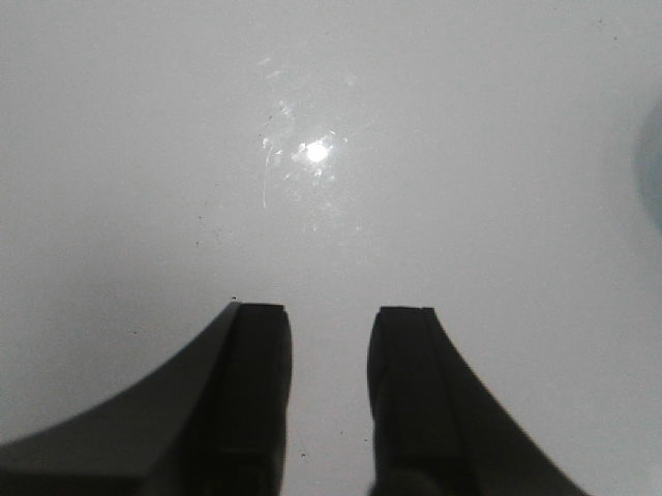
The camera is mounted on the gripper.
Q1. Checking: how far is the spot at pixel (343, 439) from my camera right now in cm? A rough figure will do.
A1. 32 centimetres

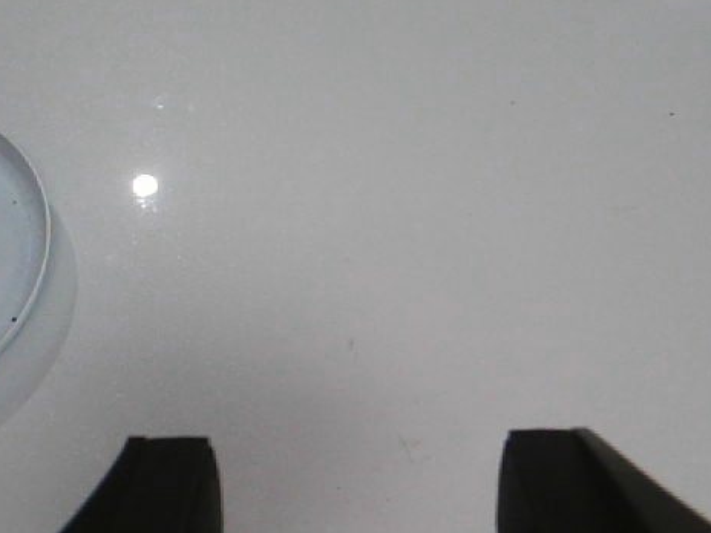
Q2. Checking: how far is the spot at pixel (465, 134) from my camera right now in cm? A rough figure will do.
A2. 46 centimetres

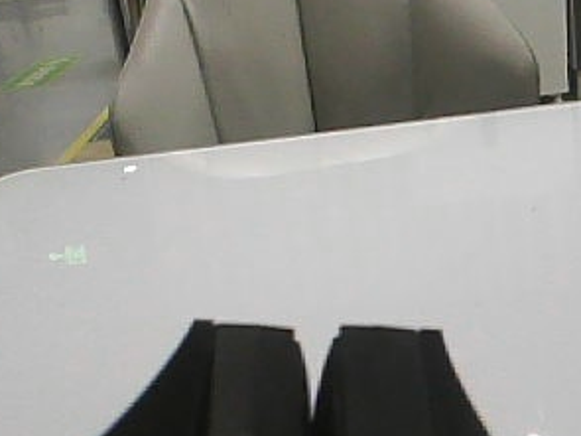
Q3. Checking: how far is the spot at pixel (509, 237) from my camera right now in cm? A rough figure will do.
A3. 63 centimetres

